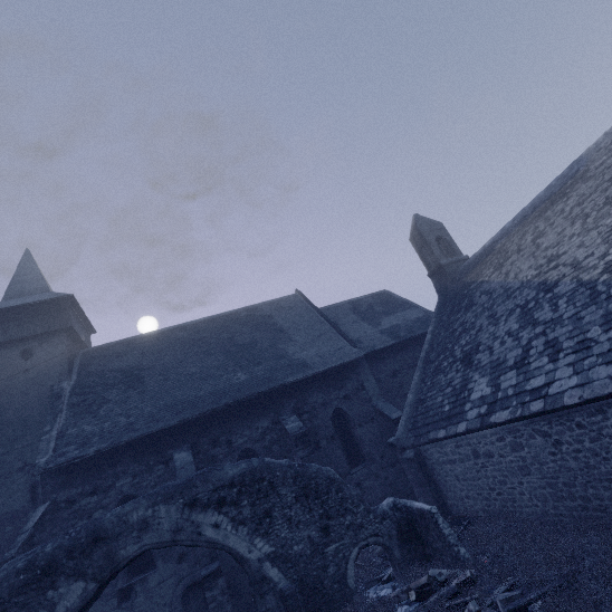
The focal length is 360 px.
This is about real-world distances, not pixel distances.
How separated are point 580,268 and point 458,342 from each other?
560 cm

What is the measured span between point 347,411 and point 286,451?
3.27m

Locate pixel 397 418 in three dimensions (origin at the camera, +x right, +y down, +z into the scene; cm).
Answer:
(400, 487, 1543)

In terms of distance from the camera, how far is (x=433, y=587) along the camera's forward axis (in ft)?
28.8

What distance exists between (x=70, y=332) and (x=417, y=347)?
696 inches

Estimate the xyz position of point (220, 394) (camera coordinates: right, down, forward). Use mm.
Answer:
(-3638, 3842, 15799)

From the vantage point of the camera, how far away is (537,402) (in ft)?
27.2

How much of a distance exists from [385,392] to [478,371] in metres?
6.71

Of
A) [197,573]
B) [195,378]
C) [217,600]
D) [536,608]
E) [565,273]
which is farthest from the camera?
[195,378]

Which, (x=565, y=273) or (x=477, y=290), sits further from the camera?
(x=477, y=290)

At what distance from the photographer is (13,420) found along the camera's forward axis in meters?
15.9

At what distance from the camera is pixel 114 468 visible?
1367cm

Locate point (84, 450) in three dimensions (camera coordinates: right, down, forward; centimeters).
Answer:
(-787, 516, 1337)

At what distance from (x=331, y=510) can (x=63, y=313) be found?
624 inches

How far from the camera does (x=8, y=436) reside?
51.1 feet

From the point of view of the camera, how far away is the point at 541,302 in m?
9.95

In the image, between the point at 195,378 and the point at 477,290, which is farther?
the point at 195,378

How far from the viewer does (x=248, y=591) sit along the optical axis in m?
12.8

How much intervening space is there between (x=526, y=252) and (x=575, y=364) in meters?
5.57

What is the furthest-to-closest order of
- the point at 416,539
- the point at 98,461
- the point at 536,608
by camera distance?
the point at 98,461 > the point at 416,539 > the point at 536,608

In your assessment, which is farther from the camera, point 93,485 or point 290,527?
point 93,485

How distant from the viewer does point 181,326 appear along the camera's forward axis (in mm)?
20823

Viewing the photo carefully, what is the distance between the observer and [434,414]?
42.7 ft
